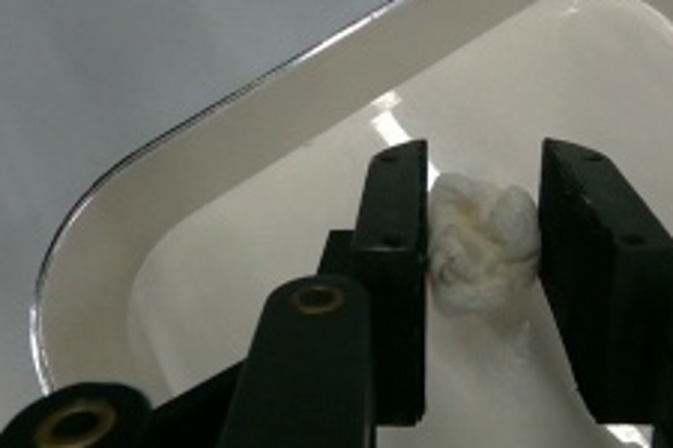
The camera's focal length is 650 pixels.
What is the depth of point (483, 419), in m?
0.113
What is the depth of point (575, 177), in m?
0.087
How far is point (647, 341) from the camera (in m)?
0.072
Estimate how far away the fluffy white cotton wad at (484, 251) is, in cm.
9.3
